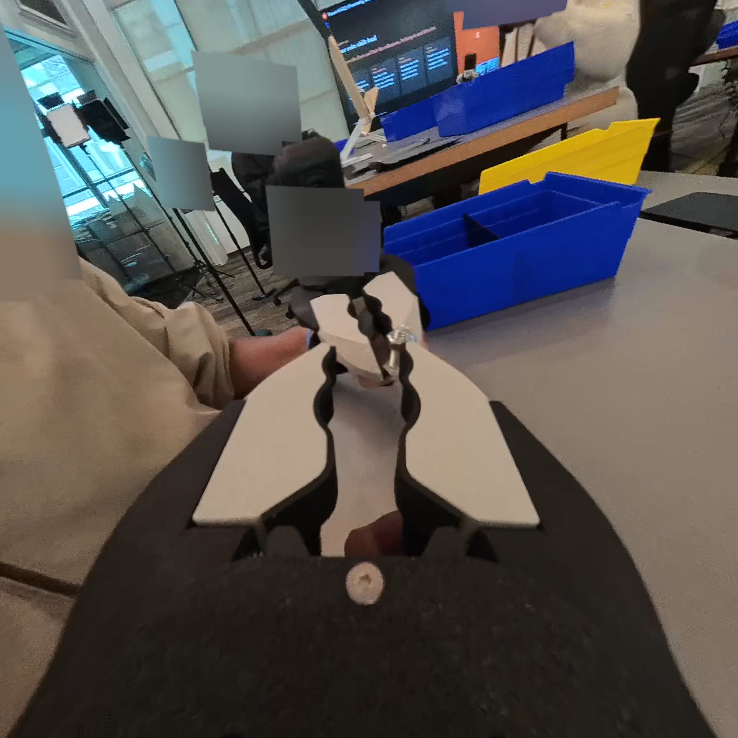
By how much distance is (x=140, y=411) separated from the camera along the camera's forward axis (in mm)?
287

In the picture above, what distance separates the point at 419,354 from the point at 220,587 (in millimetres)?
88

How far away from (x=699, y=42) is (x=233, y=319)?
2.981m

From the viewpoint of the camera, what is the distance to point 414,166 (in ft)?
2.265

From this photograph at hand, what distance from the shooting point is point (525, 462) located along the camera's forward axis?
0.243 ft

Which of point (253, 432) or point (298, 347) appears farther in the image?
point (298, 347)

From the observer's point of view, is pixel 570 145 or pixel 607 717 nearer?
pixel 607 717

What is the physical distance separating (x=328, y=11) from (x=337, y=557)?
424.3cm

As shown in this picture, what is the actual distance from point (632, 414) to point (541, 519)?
27.0cm

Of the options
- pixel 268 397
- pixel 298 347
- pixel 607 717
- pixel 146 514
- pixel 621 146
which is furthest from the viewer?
pixel 621 146

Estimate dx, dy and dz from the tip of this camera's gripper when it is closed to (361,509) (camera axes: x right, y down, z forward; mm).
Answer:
(-6, 129, 121)

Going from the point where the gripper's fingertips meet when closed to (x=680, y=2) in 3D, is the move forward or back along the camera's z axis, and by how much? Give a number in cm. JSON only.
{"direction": "forward", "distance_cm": 86.1}

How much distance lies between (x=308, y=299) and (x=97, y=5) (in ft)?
17.121

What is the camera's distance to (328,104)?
12.394 feet

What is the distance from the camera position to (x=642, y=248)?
44.3 cm

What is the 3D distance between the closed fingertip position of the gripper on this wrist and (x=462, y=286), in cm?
29.2

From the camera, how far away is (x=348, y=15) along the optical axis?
278.4 centimetres

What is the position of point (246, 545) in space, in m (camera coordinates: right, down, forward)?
(-0.024, 0.034, 0.060)

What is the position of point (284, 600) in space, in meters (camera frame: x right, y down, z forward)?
(-0.013, 0.035, 0.047)

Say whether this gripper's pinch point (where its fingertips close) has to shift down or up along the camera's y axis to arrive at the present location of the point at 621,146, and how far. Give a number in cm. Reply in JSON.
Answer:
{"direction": "up", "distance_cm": 39.6}

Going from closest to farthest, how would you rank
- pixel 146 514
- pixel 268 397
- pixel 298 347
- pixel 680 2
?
pixel 146 514, pixel 268 397, pixel 298 347, pixel 680 2

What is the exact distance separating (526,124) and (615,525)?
2.654 ft

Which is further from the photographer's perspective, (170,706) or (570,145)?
(570,145)

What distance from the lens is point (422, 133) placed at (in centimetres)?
126.8

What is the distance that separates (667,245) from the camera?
0.432m

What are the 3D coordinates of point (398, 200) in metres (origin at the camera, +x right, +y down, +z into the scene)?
(0.073, -0.414, 0.760)

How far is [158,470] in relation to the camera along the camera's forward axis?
0.271m
